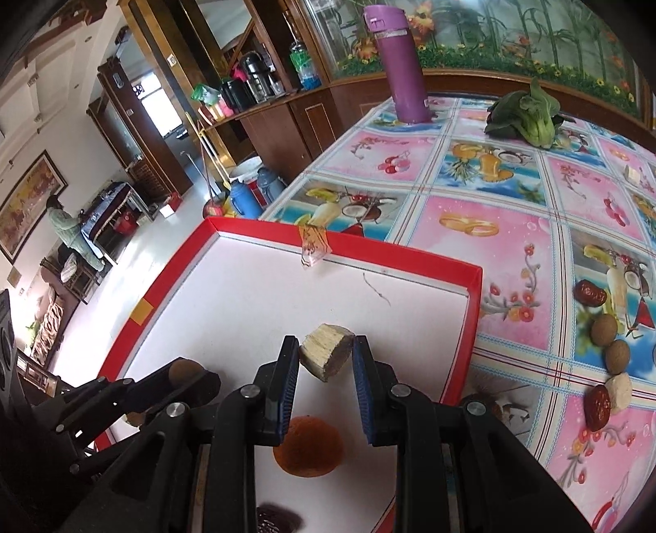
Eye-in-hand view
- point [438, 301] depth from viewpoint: 6 in
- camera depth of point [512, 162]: 9 in
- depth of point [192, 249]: 10 in
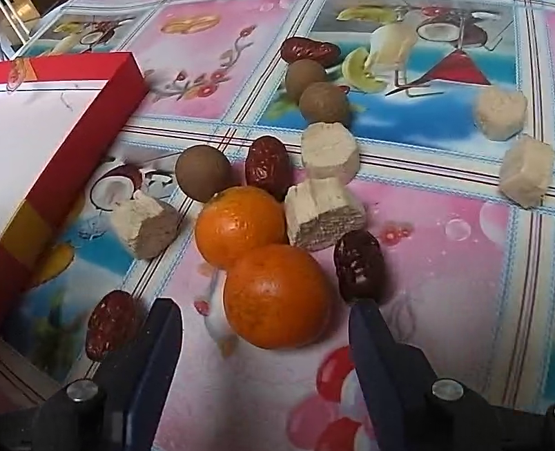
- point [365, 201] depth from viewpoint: 7 in
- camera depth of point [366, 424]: 5 in
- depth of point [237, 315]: 5 in
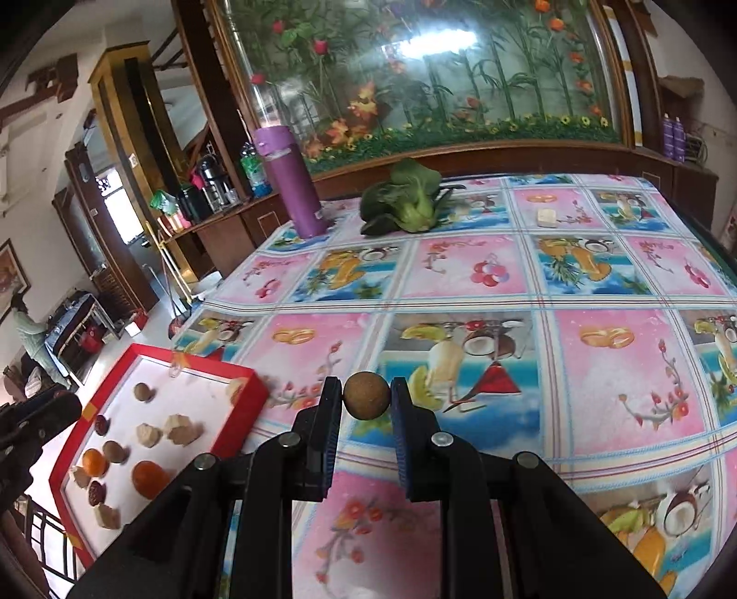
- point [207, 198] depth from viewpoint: 58 in
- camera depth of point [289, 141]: 16 in
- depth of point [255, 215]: 54 in
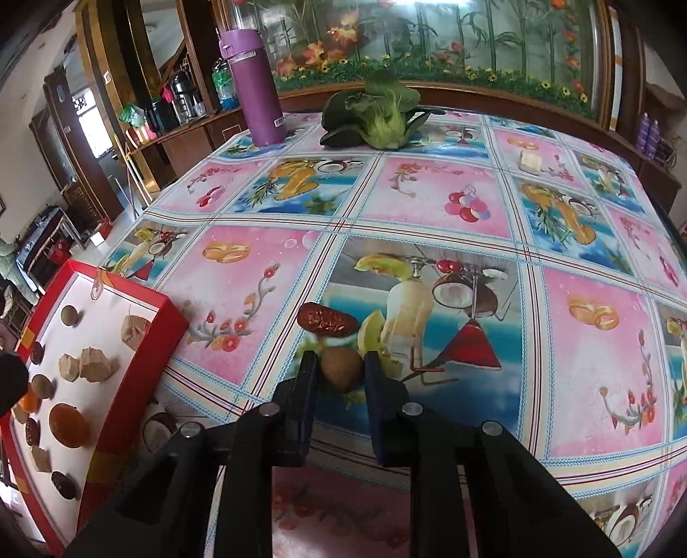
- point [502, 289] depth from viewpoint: 6 in
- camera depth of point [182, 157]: 48 in
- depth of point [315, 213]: 9 in
